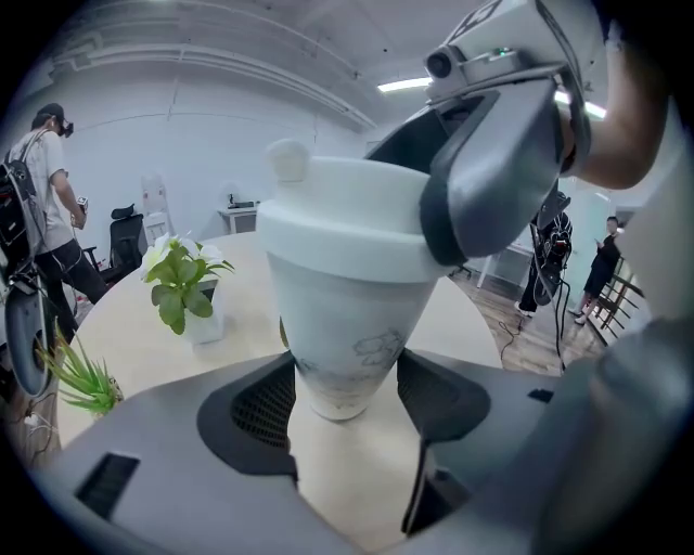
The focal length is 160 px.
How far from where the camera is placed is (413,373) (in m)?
0.07

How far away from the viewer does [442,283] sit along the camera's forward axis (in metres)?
0.40

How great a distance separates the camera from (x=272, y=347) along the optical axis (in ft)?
0.64

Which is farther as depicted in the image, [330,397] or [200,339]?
[200,339]

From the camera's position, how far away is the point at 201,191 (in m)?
1.56

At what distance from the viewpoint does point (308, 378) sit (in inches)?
3.19

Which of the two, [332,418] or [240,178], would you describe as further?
[240,178]

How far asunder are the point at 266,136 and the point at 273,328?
2994 millimetres

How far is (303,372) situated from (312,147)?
352.5 cm

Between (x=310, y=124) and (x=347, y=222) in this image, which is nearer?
(x=347, y=222)

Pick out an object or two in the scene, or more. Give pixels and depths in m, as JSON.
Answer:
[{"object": "smooth white tapered bottle", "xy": [341, 348], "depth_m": 0.056}]

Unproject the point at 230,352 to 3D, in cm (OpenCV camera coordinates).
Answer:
(-14.8, 10.1, 17.3)

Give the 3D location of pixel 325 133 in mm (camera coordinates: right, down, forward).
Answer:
(-391, -2789, 2645)

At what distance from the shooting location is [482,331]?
0.23 m

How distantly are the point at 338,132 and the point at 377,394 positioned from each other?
13.582ft

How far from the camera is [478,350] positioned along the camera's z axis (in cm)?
19.7

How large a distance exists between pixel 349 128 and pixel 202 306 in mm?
4397

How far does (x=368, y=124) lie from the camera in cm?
291.0
